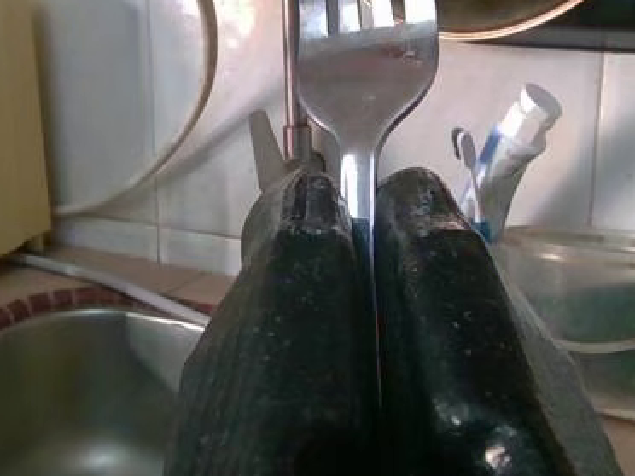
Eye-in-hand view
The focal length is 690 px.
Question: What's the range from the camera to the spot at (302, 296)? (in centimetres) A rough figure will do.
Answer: 7 cm.

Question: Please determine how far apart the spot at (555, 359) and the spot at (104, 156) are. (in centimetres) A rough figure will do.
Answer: 65 cm.

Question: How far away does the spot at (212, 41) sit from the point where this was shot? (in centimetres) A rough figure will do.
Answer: 49 cm.

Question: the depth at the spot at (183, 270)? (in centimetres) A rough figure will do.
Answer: 65 cm.

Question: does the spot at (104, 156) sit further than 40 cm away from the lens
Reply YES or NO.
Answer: YES.

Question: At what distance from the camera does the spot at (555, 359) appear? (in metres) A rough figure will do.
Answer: 0.06 m.

